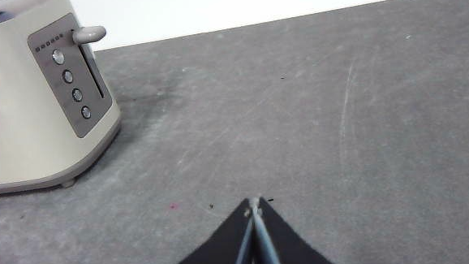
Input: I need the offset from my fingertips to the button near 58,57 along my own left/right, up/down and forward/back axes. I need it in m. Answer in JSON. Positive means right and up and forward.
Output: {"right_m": -0.190, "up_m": 0.015, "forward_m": 0.257}
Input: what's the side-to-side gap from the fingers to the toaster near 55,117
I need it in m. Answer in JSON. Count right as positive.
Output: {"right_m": -0.190}
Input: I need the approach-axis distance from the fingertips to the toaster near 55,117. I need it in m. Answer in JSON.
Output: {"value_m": 0.231}
